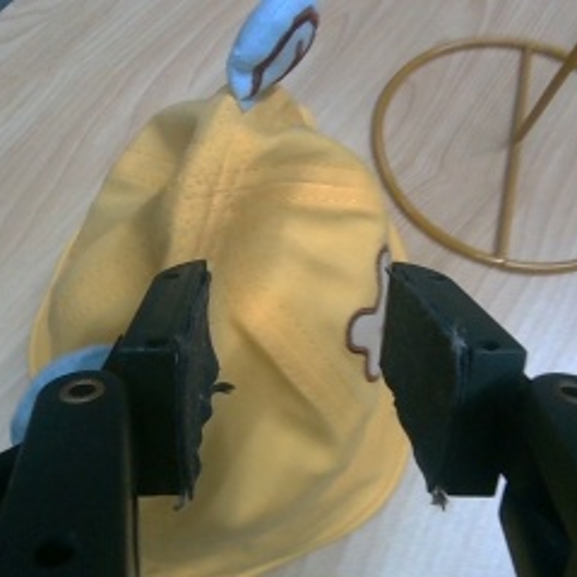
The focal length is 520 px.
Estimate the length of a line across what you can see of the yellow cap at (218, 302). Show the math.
Physical size ≈ 18.1 cm
Edges: (132, 144), (344, 532)
Size in the image = √((344 - 132)² + (532 - 144)²) = 442 px
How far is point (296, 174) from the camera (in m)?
0.162
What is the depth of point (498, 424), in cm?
7.6
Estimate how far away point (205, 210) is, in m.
0.151
